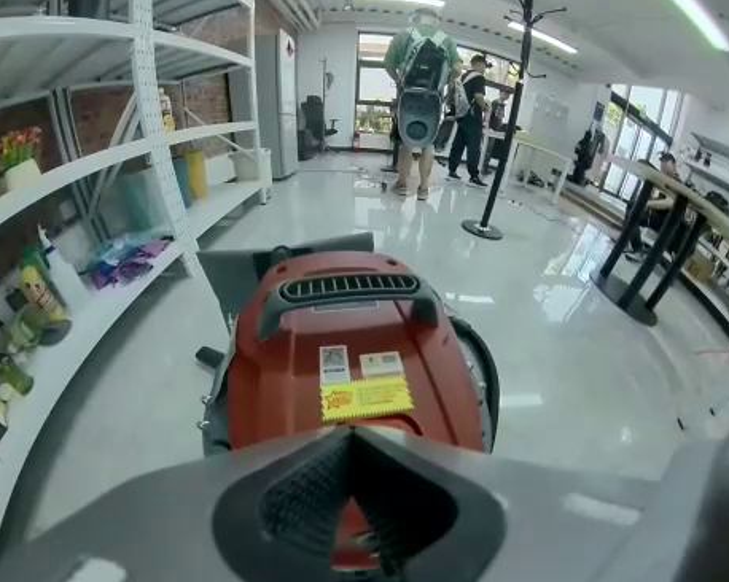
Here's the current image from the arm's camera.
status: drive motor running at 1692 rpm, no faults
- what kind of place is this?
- It's a bright indoor workspace with white shelving and big windows.
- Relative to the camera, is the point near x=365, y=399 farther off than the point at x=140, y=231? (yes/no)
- no
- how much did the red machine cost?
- can't tell from the photo
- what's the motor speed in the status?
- 1692 rpm
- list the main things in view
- red machine, shelves, flowers, spray bottle, coat stand, tables, office chair, people
